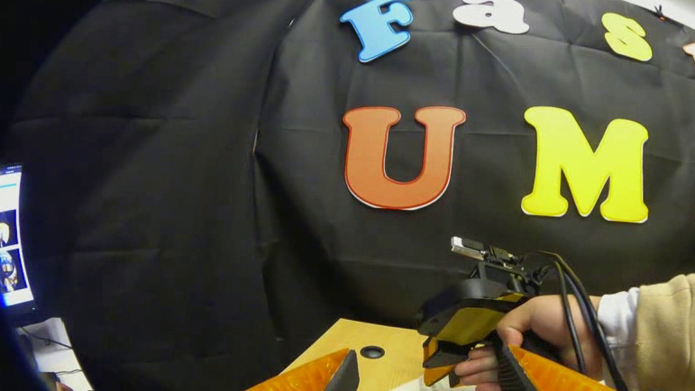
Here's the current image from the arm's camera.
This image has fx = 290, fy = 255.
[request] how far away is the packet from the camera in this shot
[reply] Can't see any packet.
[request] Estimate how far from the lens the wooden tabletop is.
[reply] 610 mm.
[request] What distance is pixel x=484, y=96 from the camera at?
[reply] 606 mm.
